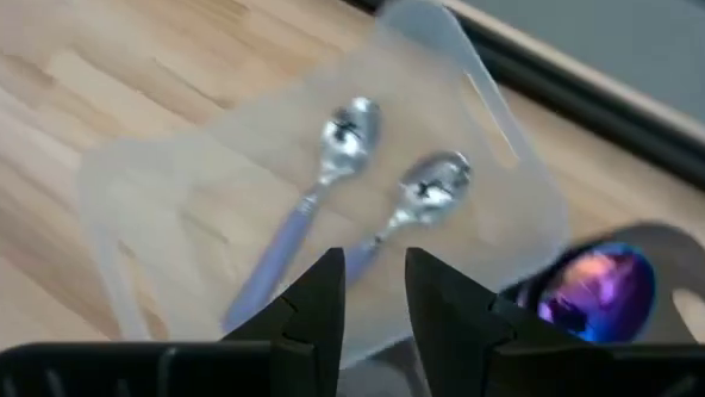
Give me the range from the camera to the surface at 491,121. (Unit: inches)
10.3 in
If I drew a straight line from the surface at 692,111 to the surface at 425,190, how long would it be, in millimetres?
188 mm
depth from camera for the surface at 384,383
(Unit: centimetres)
23.7 cm
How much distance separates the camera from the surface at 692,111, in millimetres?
256 mm
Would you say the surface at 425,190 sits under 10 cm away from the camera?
no
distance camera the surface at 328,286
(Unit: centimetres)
7.9 cm
